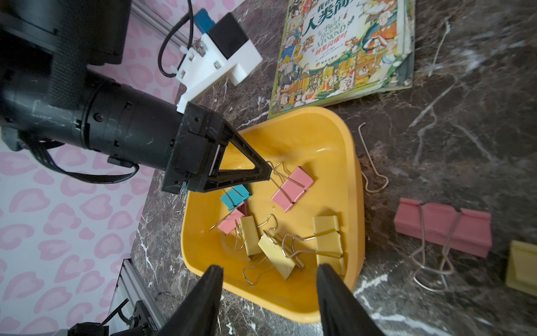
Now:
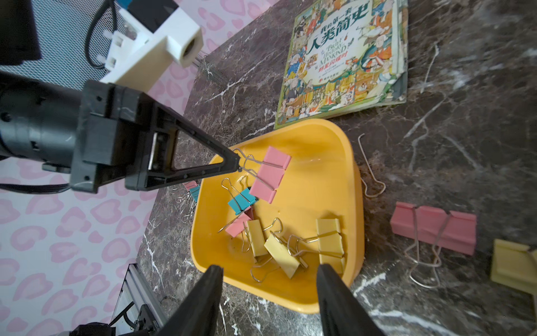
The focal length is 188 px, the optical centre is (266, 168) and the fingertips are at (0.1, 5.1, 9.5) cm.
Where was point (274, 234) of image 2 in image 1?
[268, 232]
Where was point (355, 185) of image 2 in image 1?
[356, 180]
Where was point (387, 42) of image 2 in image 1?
[392, 19]
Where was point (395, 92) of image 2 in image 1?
[399, 75]
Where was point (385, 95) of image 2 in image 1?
[389, 79]
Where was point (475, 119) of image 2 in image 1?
[491, 104]
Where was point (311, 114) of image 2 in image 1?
[307, 102]
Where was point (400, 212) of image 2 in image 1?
[404, 209]
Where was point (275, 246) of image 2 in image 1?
[269, 245]
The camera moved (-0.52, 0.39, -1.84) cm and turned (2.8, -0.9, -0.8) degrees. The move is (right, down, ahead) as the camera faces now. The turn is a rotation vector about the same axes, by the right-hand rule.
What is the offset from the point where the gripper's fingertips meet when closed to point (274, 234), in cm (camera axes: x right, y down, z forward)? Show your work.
Same point in image 1: (268, 232)
Lens distortion: small
With the camera's turn undone = (268, 232) rotated by (-2.8, 0.9, 0.8) degrees = (270, 242)
Disparity in y = 242 - 234 = 8 px, too small to triangulate
Estimated depth ≈ 23.3 cm
Right of the camera ≈ 1.0 cm
Down from the camera ≈ 7.5 cm
Offset = (right, down, depth) - fingertips = (1.0, 7.5, 23.3) - (0.1, 5.1, 9.5) = (0.9, 2.4, 13.8) cm
Would closing now pinch that exact spot? no
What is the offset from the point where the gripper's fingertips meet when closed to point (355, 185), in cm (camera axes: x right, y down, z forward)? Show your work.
Same point in image 1: (356, 180)
Lens distortion: small
With the camera's turn undone = (356, 180) rotated by (-2.8, 0.9, 0.8) degrees = (360, 191)
Disparity in y = 191 - 185 = 6 px, too small to triangulate
Estimated depth ≈ 15.0 cm
Right of the camera ≈ 7.1 cm
Down from the camera ≈ 1.2 cm
Offset = (right, down, depth) - fingertips = (7.1, 1.2, 15.0) - (0.1, 5.1, 9.5) = (7.0, -3.9, 5.5) cm
Would closing now pinch that exact spot? no
